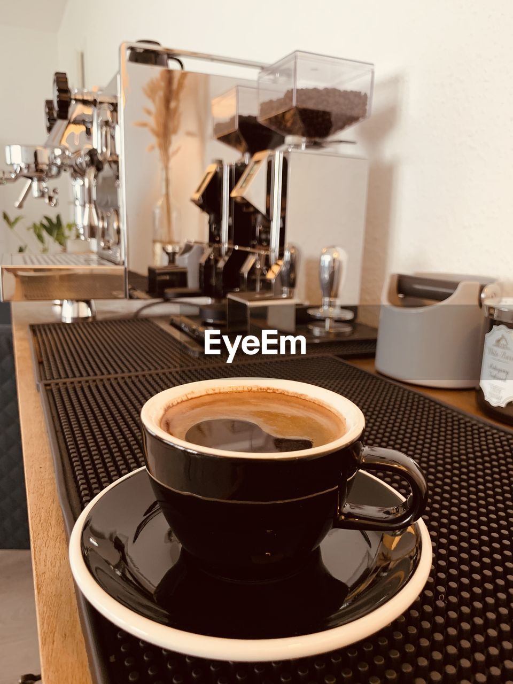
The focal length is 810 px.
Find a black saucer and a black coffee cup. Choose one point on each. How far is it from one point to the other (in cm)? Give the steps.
Black saucer: at (234, 605), depth ≈ 35.8 cm
Black coffee cup: at (268, 486), depth ≈ 36.1 cm
Offset in the image plane ≈ 5.4 cm
Depth offset = 36.1 - 35.8 = 0.3 cm
Straight-line distance = √(offset in the image plane² + depth offset²) = √(5.4² + 0.3²) = 5.4 cm
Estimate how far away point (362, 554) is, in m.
0.383
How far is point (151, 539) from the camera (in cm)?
39.1
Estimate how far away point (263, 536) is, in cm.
36.6
